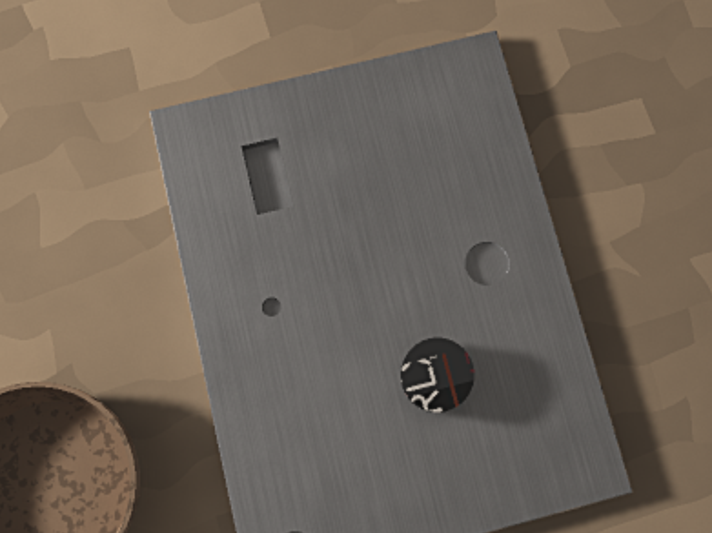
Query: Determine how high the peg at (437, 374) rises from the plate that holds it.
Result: 0.7 in
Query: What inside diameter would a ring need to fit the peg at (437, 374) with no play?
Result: 1.1 in
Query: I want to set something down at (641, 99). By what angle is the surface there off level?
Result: 0°
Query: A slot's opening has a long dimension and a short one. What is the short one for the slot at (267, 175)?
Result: 0.6 in
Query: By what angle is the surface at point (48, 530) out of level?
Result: 0°
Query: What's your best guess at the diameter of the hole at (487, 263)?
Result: 0.7 in
